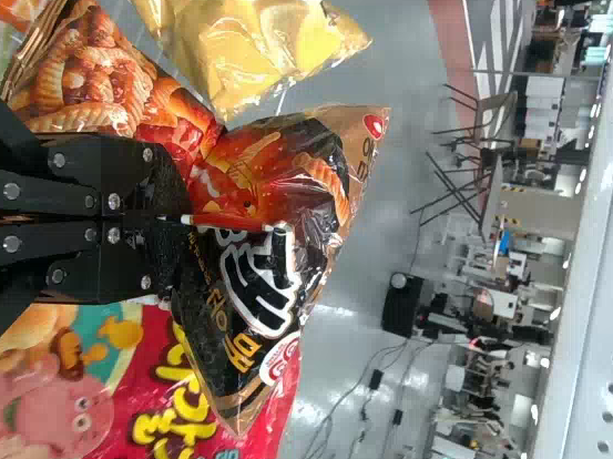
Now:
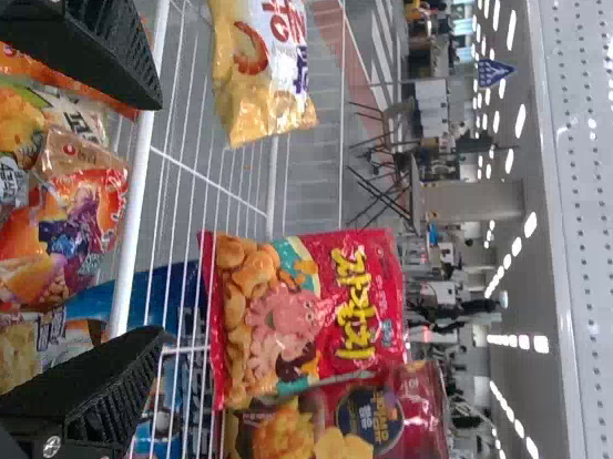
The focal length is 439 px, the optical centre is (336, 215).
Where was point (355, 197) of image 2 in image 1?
[427, 187]
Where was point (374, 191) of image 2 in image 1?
[448, 184]
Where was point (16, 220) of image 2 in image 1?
out of view
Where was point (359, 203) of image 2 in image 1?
[431, 193]
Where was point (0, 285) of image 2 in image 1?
out of view
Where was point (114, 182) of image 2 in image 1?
out of view
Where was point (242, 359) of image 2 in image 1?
out of view
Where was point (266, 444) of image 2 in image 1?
out of view
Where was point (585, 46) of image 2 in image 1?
out of view
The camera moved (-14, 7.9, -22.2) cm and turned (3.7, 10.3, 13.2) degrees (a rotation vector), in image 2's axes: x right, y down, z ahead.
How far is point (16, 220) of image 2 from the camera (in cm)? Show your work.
In image 1: out of view, so can't triangulate
Depth by eye ≈ 46.5 cm
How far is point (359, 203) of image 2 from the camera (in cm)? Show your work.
In image 1: (431, 193)
Lens distortion: small
With the camera's turn undone = (431, 193) rotated by (-3.7, -10.3, -13.2) degrees = (347, 210)
Parallax in x = 347 - 359 = -12 px
Pixels from centre = 347 - 336 = 11 px
Depth = (focal length * move right - pixels from centre * move ahead) / parallax = (439 * (-14) - 11 * (-22.2)) / (-12) = (-6146 - (-244.2)) / (-12) = -5901.8 / (-12) = 491.8 cm
